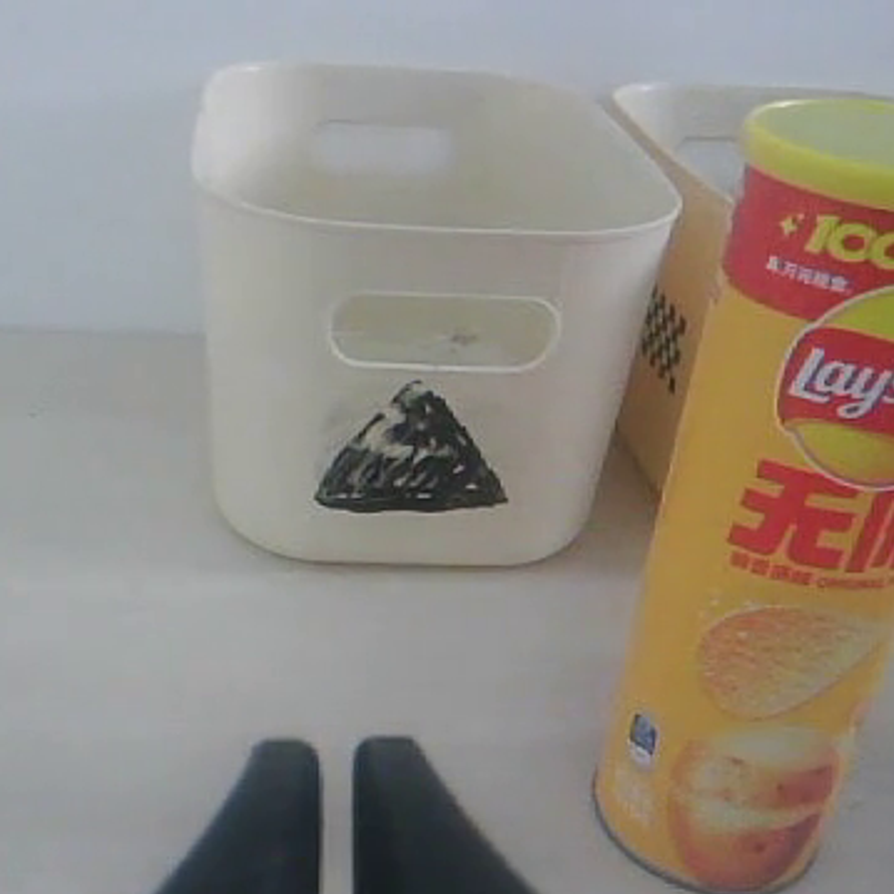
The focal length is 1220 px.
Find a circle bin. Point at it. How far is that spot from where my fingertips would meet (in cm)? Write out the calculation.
Where the fingertips would meet: pixel (358, 869), depth ≈ 12.0 cm
Circle bin: pixel (432, 242), depth ≈ 38.5 cm
Forward = object depth - fingertip depth = 38.5 - 12.0 = 26.5 cm
Right of the fingertips ≈ 2.7 cm
Down from the fingertips ≈ -12.6 cm
Total distance = √(forward² + right² + down²) = √(26.5² + 2.7² + (-12.6)²) = 29.5 cm
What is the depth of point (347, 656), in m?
0.428
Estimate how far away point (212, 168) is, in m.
0.424
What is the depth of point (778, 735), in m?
0.311
